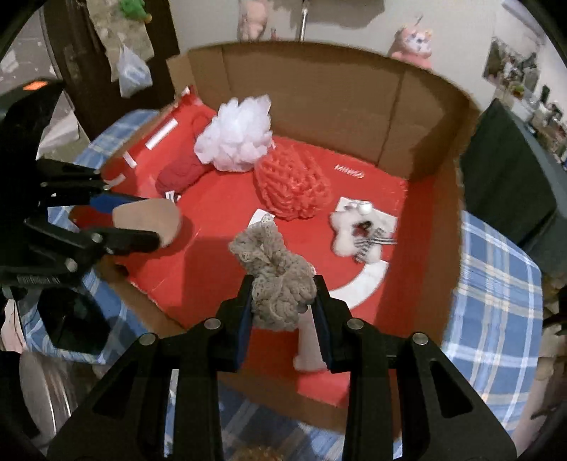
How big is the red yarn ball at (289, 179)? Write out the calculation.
Actual size ≈ 7.3 cm
Edges: (271, 150), (312, 216)
Size in the image = √((312 - 271)² + (216 - 150)²) = 78 px
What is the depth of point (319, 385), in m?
0.132
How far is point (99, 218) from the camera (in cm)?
17.0
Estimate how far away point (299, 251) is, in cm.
19.6
